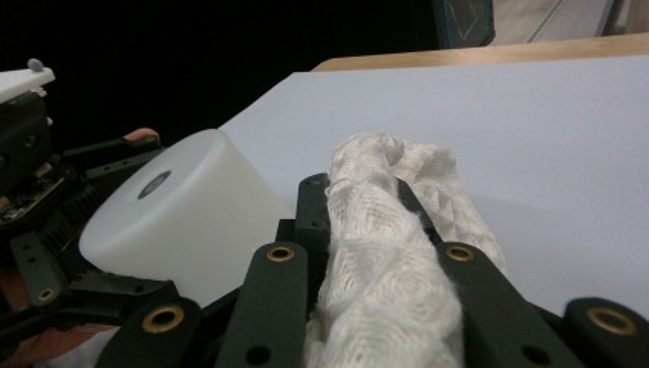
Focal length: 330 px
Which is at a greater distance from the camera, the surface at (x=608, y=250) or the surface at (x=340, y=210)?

The surface at (x=608, y=250)

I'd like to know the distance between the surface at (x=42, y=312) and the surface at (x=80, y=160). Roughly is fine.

10 cm

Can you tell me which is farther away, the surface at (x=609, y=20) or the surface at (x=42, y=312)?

The surface at (x=609, y=20)

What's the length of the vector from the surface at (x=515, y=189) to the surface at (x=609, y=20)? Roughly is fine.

161 cm

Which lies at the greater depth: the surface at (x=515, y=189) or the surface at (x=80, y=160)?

The surface at (x=515, y=189)

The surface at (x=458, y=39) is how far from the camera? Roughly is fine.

162 cm

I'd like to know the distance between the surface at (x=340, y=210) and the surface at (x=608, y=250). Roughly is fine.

18 cm

